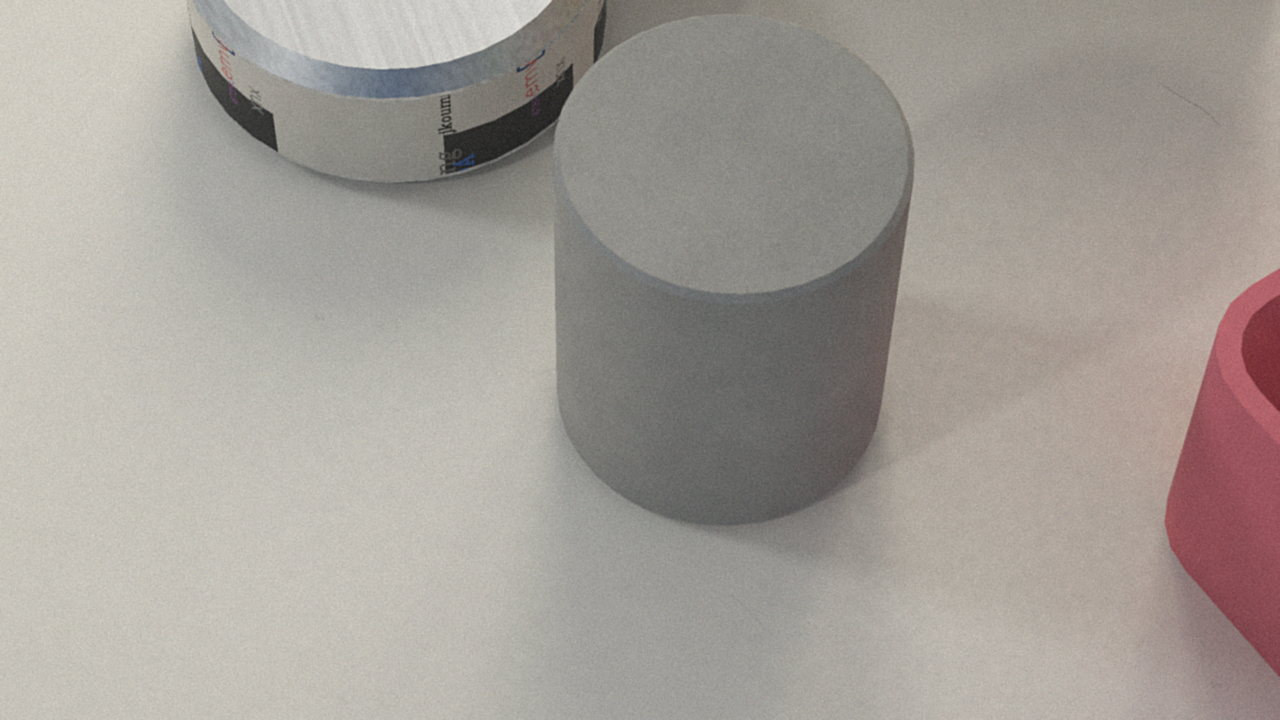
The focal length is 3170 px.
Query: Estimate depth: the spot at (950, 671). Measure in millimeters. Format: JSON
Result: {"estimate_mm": 576}
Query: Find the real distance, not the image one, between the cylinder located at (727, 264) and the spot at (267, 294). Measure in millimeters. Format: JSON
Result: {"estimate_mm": 124}
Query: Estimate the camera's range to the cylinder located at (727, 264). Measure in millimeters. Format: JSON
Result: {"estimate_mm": 533}
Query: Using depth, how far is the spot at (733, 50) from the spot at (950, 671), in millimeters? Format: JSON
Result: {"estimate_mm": 119}
